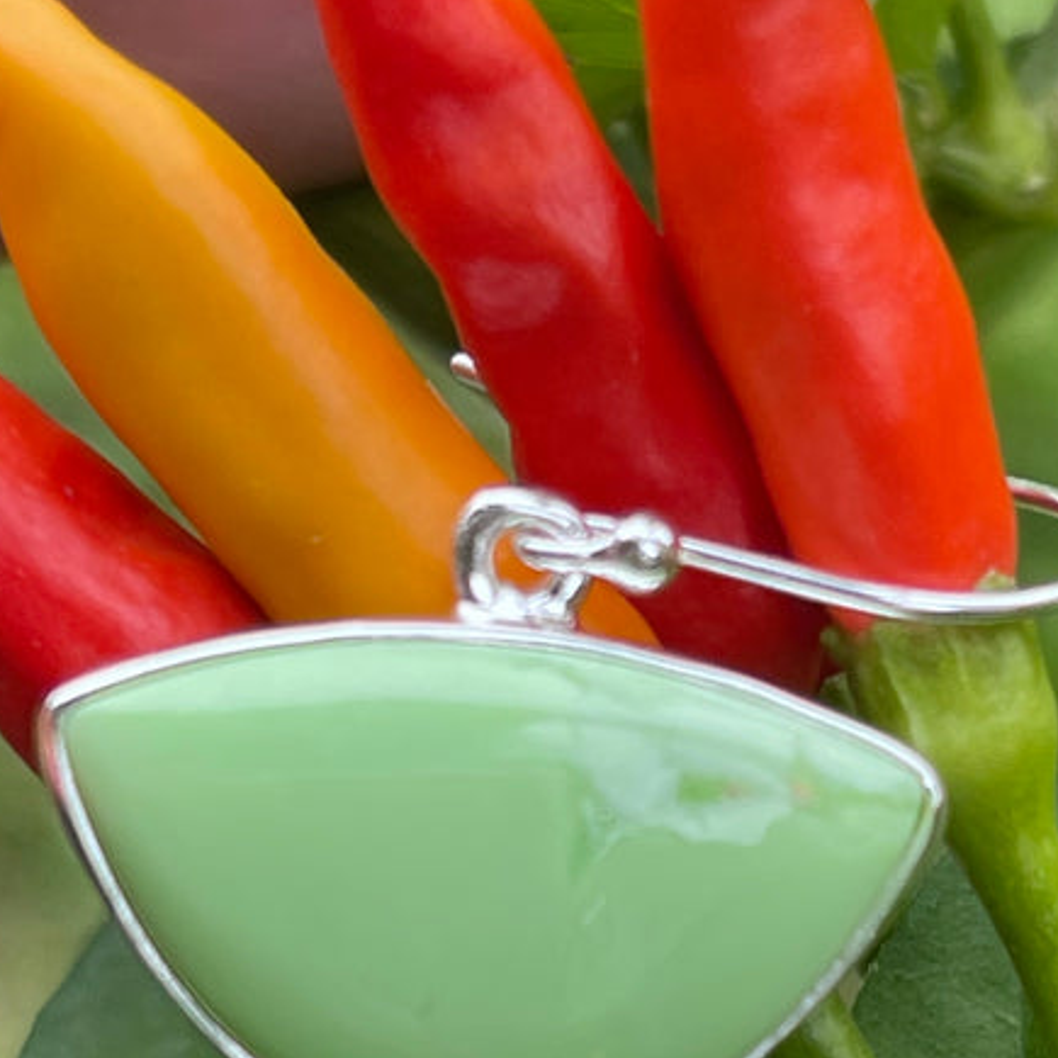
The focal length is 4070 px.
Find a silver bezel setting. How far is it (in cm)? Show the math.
Position in the image: (492, 643)
Edges: (59, 808), (910, 896)
Apparent size = √((910 - 59)² + (896 - 808)²) = 856 px
Actual size ≈ 2.7 cm
Depth = focal length · actual size / apparent size = 4070 · 2.7 / 856 = 12.8 cm
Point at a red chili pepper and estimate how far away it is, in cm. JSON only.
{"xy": [801, 178], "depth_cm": 12.6}
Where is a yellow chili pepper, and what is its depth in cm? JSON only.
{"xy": [215, 327], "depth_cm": 12.8}
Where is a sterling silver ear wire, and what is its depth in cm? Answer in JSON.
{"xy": [667, 550], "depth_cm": 13.2}
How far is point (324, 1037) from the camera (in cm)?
13.4
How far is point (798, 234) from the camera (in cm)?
12.7
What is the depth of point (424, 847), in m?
0.130
